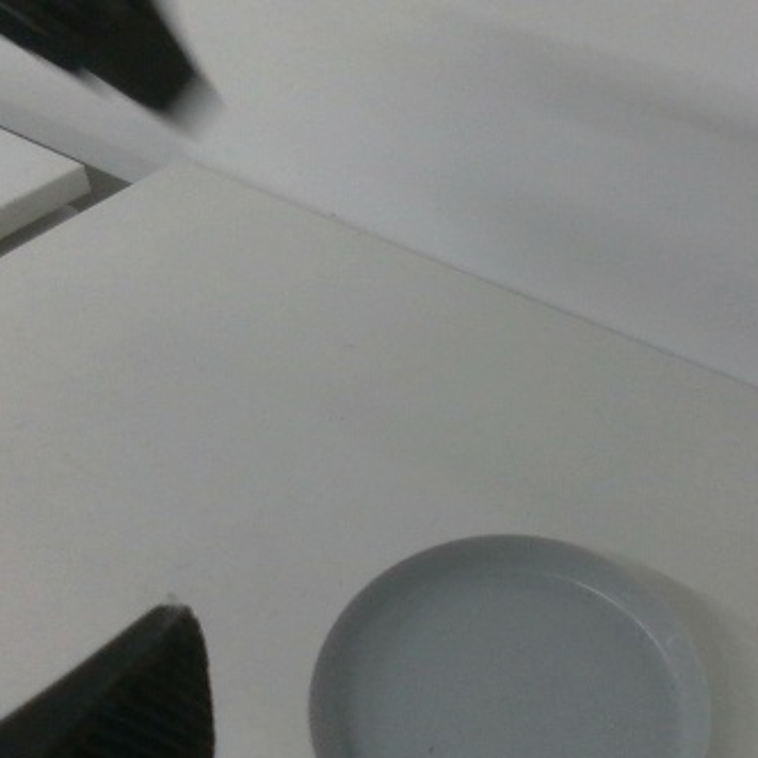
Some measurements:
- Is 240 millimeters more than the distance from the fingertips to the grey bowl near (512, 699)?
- No.
